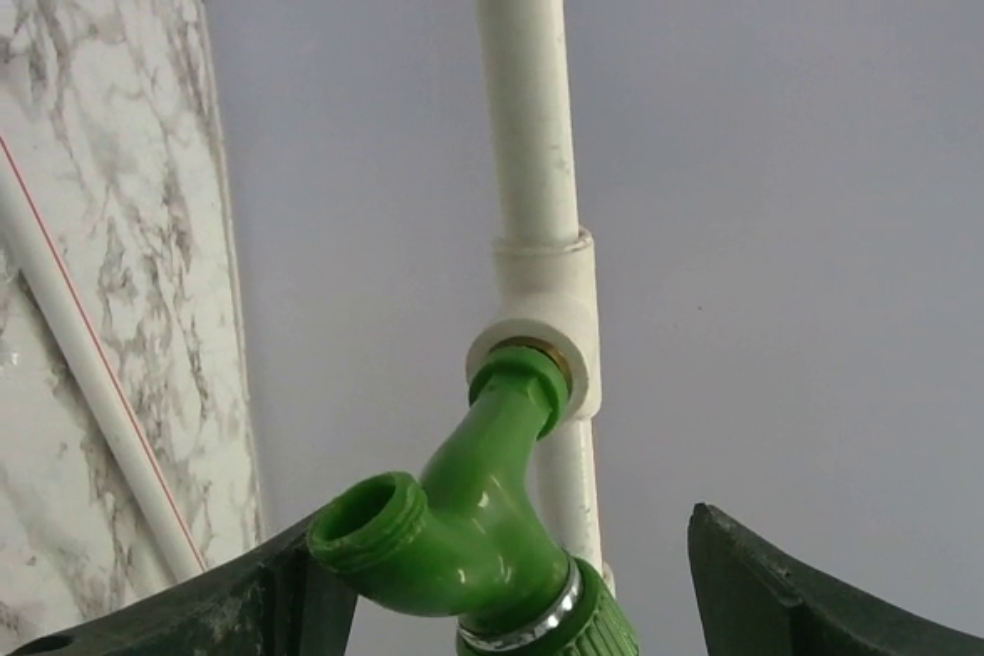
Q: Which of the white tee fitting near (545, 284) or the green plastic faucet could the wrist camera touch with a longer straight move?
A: the white tee fitting
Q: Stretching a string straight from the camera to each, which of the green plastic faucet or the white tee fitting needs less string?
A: the green plastic faucet
